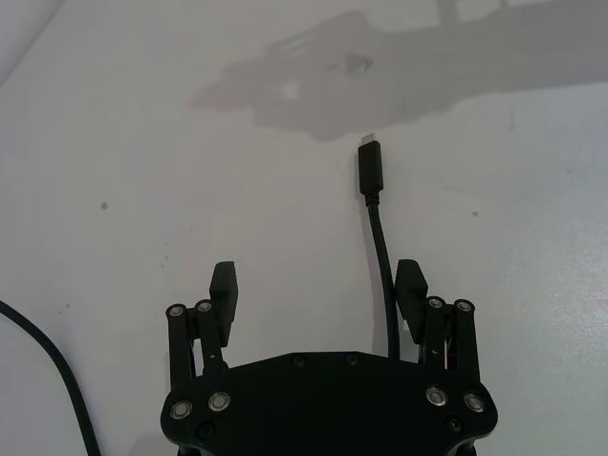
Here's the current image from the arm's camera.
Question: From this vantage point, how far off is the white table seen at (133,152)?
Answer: 273mm

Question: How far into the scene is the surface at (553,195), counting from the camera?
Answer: 180mm

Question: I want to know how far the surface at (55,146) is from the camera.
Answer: 301mm

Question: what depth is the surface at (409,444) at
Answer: 88mm

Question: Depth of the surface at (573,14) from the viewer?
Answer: 211mm

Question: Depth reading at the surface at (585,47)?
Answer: 202mm

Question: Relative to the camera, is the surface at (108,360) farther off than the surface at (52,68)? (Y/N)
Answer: N

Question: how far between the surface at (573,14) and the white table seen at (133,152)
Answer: 290mm

